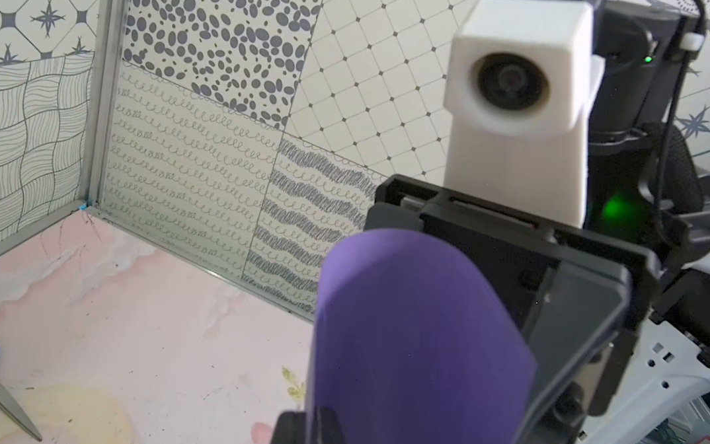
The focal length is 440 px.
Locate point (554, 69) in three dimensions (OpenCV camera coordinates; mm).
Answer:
(50, -37, 116)

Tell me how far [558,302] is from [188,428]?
1.742 ft

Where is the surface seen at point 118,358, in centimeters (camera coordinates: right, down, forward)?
(-32.0, 17.1, 58.0)

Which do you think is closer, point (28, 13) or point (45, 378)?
point (45, 378)

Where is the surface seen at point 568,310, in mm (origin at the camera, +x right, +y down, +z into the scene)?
(63, 24, 144)

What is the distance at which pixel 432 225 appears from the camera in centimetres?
17.4

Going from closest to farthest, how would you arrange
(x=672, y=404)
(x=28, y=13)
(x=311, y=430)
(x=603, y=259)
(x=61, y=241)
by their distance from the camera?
(x=311, y=430) < (x=603, y=259) < (x=672, y=404) < (x=28, y=13) < (x=61, y=241)

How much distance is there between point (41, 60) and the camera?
60.8 centimetres

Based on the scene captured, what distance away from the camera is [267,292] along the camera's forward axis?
87.7 centimetres

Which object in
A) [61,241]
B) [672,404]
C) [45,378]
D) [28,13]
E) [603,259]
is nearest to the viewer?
[603,259]

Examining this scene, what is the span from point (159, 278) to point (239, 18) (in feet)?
1.395

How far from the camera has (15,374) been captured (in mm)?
507

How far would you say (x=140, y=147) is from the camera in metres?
0.802

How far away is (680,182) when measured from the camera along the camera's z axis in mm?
247

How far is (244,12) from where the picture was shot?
0.674 m

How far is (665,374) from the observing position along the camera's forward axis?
0.431 m

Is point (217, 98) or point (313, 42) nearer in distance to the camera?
point (313, 42)

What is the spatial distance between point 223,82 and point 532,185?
2.176ft

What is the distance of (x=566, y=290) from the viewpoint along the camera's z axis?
0.486 ft

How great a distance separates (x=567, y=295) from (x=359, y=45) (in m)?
0.589

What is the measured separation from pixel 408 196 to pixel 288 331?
60.1 centimetres

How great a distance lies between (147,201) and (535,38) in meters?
0.867

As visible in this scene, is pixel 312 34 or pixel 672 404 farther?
pixel 312 34
